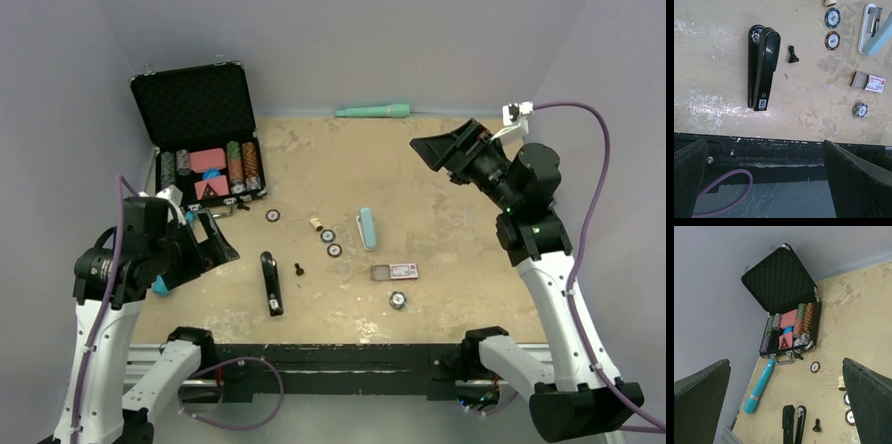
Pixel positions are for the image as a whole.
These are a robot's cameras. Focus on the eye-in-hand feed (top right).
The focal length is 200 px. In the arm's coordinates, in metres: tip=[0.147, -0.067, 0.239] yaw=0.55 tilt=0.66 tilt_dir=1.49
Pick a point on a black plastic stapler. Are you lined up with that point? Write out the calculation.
Black plastic stapler: at (763, 68)
Where the gripper would land if lowered straight down: (715, 86)
Offset right in the picture ≈ 0.068 m
Offset up in the picture ≈ 0.035 m
Picture right, in the arm's axes = (cos(yaw), sin(yaw)) = (cos(0.55), sin(0.55)) = (0.853, 0.523)
Picture up, in the arm's axes = (-sin(yaw), cos(yaw)) = (-0.523, 0.853)
Move = offset right * picture right + offset up * picture up = 0.068 * (0.853, 0.523) + 0.035 * (-0.523, 0.853) = (0.040, 0.065) m
New position = tip + move = (0.147, -0.067) + (0.040, 0.065) = (0.187, -0.002) m
Length of the move = sqrt(0.040^2 + 0.065^2) = 0.076 m
Lined up (within 0.02 m)? 0.076 >= 0.02, so no
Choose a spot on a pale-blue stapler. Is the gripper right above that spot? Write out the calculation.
Pale-blue stapler: at (883, 31)
Where the gripper would land if lowered straight down: (715, 86)
Offset right in the picture ≈ 0.330 m
Offset up in the picture ≈ 0.102 m
Picture right, in the arm's axes = (cos(yaw), sin(yaw)) = (cos(0.55), sin(0.55)) = (0.853, 0.523)
Picture up, in the arm's axes = (-sin(yaw), cos(yaw)) = (-0.523, 0.853)
Move = offset right * picture right + offset up * picture up = 0.330 * (0.853, 0.523) + 0.102 * (-0.523, 0.853) = (0.228, 0.260) m
New position = tip + move = (0.147, -0.067) + (0.228, 0.260) = (0.375, 0.193) m
Length of the move = sqrt(0.228^2 + 0.260^2) = 0.346 m
Lined up (within 0.02 m)? 0.346 >= 0.02, so no
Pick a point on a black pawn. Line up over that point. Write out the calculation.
Black pawn: at (793, 54)
Where the gripper would land if lowered straight down: (715, 86)
Offset right in the picture ≈ 0.149 m
Offset up in the picture ≈ 0.053 m
Picture right, in the arm's axes = (cos(yaw), sin(yaw)) = (cos(0.55), sin(0.55)) = (0.853, 0.523)
Picture up, in the arm's axes = (-sin(yaw), cos(yaw)) = (-0.523, 0.853)
Move = offset right * picture right + offset up * picture up = 0.149 * (0.853, 0.523) + 0.053 * (-0.523, 0.853) = (0.099, 0.123) m
New position = tip + move = (0.147, -0.067) + (0.099, 0.123) = (0.246, 0.056) m
Length of the move = sqrt(0.099^2 + 0.123^2) = 0.158 m
Lined up to begin with (within 0.02 m)? 0.158 >= 0.02, so no
